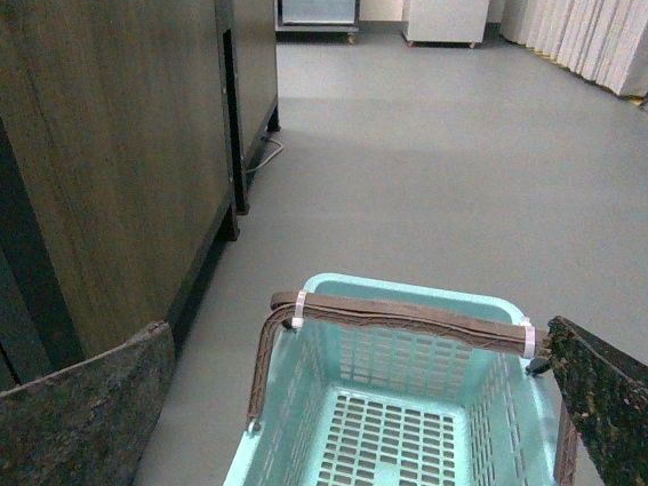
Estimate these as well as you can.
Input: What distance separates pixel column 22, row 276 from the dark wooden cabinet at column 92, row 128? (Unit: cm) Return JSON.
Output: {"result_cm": 17.4}
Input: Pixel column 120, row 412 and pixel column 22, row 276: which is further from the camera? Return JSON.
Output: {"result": "pixel column 22, row 276"}
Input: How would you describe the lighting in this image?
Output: The scene is lit by soft, fairly even light without harsh shadows.
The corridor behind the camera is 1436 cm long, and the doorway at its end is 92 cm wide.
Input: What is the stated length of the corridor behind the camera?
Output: 1436 cm
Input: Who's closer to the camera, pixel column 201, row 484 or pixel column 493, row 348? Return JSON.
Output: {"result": "pixel column 493, row 348"}
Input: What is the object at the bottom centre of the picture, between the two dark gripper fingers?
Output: A perforated plastic basket
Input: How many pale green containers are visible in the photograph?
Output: One
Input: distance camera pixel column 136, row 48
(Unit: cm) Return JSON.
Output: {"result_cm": 54.6}
